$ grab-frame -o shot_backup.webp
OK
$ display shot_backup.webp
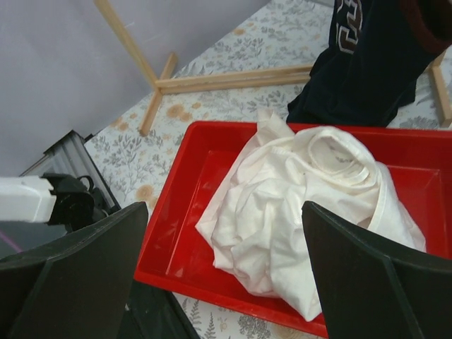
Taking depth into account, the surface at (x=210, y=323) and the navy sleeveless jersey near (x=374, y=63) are 42.0 centimeters apart.
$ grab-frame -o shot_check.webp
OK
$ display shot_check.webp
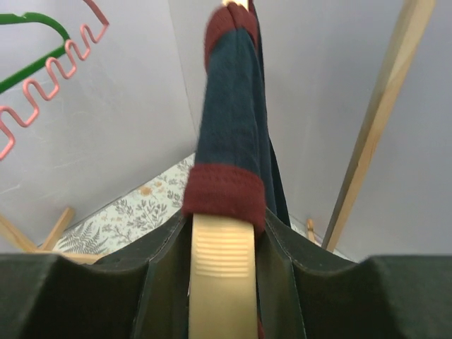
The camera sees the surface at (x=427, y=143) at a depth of 35.1 centimeters.
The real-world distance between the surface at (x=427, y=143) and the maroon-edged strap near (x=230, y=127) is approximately 36.2 centimeters.
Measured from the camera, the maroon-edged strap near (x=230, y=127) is 9.6 centimeters away.
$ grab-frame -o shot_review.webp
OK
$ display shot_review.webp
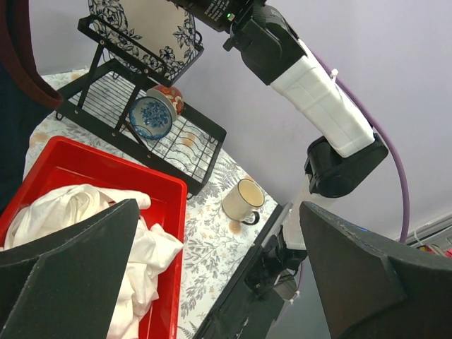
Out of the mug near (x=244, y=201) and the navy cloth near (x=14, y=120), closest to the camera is the navy cloth.
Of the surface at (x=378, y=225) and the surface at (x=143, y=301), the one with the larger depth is the surface at (x=378, y=225).
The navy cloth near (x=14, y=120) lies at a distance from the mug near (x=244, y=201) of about 51.1 centimeters.
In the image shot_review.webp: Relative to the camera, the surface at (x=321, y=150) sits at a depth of 45.5 centimeters.
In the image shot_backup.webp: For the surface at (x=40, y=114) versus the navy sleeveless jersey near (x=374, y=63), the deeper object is the surface at (x=40, y=114).
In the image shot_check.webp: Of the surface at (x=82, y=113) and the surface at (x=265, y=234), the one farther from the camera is the surface at (x=82, y=113).
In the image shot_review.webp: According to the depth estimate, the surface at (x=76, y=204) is 44.7 centimeters from the camera.
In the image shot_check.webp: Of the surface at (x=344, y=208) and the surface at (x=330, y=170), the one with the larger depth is the surface at (x=330, y=170).
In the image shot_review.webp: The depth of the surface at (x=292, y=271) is 77.4 centimeters.
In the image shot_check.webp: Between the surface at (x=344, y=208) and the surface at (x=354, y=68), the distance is 19.1 centimeters.
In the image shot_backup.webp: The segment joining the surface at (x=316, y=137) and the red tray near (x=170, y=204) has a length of 25.5 centimeters.
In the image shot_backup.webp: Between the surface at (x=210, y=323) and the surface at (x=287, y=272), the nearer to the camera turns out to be the surface at (x=287, y=272).
